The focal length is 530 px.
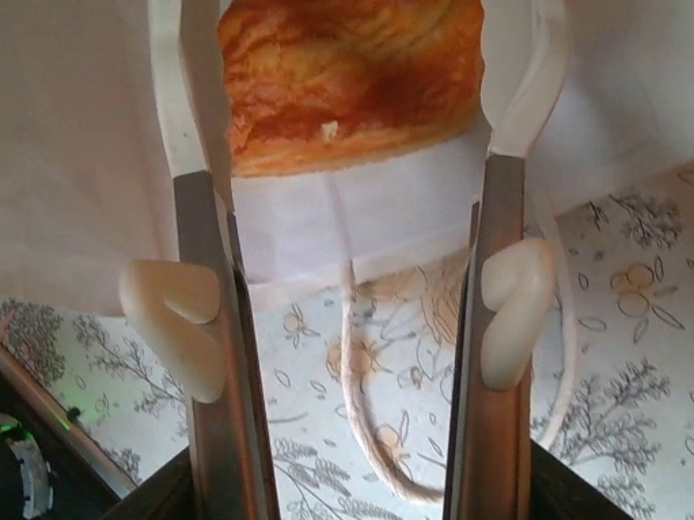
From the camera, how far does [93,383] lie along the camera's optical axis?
0.829ft

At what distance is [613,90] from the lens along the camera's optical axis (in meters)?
0.184

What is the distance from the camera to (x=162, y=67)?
98 millimetres

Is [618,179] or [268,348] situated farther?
[268,348]

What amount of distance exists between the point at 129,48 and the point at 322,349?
159 mm

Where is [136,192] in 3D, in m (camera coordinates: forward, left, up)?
(0.243, 0.096, 0.031)

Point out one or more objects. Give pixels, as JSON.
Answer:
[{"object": "thin white cord handle", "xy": [357, 414]}]

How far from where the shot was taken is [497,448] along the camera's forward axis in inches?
2.92

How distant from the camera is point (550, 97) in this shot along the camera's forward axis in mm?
93

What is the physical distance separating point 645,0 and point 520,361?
16.7 centimetres

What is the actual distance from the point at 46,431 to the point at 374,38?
0.762 feet

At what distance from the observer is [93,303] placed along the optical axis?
24.3cm

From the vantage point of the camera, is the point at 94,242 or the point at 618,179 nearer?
the point at 618,179

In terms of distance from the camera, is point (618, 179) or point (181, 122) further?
point (618, 179)

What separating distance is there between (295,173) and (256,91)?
0.106 ft

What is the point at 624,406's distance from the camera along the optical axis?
17.5cm

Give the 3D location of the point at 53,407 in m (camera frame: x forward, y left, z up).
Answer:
(0.258, 0.146, -0.074)

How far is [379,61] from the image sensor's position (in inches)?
6.64
